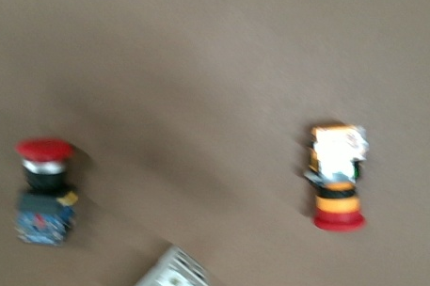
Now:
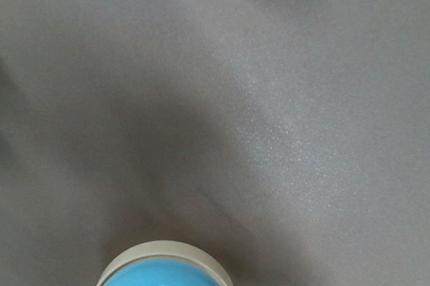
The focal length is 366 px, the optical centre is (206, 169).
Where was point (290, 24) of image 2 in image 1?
[355, 244]
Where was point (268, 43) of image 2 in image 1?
[346, 254]
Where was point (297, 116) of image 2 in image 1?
[366, 280]
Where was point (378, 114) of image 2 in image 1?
[405, 271]
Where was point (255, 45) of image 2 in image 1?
[340, 256]
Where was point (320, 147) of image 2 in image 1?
out of view
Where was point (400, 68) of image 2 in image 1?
[412, 250]
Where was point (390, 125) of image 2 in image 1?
[412, 274]
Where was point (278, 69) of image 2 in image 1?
[353, 263]
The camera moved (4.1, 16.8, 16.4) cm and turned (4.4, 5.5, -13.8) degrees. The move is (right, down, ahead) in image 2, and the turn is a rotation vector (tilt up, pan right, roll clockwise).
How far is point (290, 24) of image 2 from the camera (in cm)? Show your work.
Same point in image 1: (355, 244)
Lens distortion: small
With the camera's turn undone = (355, 244) rotated by (-4.4, -5.5, 13.8) degrees = (294, 300)
Disparity in y = 300 − 24 = 276 px
Pixels from centre = 300 − 169 = 131 px
Depth = (focal length × move down − pixels from centre × move ahead) / disparity = (366 × 16.8 − 131 × 16.4) / 276 = (6148.8 − 2148.4) / 276 = 4000.4 / 276 = 14.5 cm
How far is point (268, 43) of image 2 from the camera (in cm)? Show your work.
Same point in image 1: (346, 254)
Lens distortion: small
With the camera's turn undone = (346, 254) rotated by (-4.4, -5.5, 13.8) degrees = (283, 308)
Disparity in y = 308 − 43 = 265 px
Pixels from centre = 308 − 169 = 139 px
Depth = (focal length × move down − pixels from centre × move ahead) / disparity = (366 × 16.8 − 139 × 16.4) / 265 = (6148.8 − 2279.6) / 265 = 3869.2 / 265 = 14.6 cm
